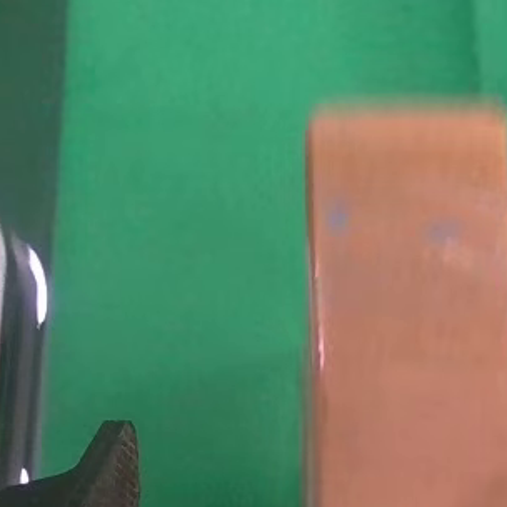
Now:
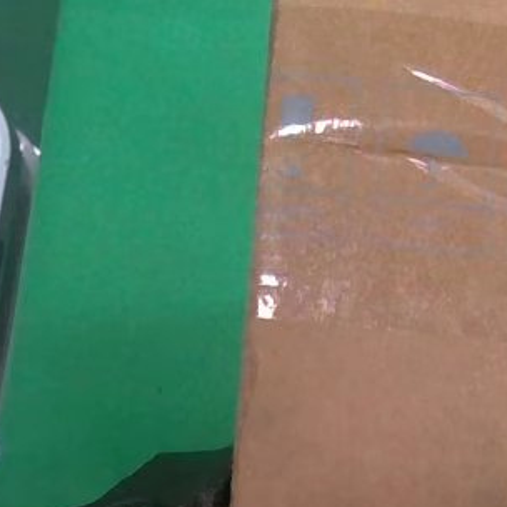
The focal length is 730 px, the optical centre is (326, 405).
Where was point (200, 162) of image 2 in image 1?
[198, 252]
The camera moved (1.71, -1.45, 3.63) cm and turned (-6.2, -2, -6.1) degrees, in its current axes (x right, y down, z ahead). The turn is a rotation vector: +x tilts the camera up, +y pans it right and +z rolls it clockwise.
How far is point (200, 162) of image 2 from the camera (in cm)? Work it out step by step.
Same point in image 1: (198, 252)
Lens distortion: small
With the camera's turn undone = (198, 252) rotated by (6.2, 2, 6.1) degrees = (242, 157)
Shift in x = 242 - 200 = 42 px
Pixels from centre = 242 - 326 = -84 px
Depth = (focal length · move right - pixels from centre · move ahead) / shift = (730 · 1.71 - (-84) · 3.63) / 42 = (1248.3 - (-304.92)) / 42 = 1553.22 / 42 = 37.0 cm
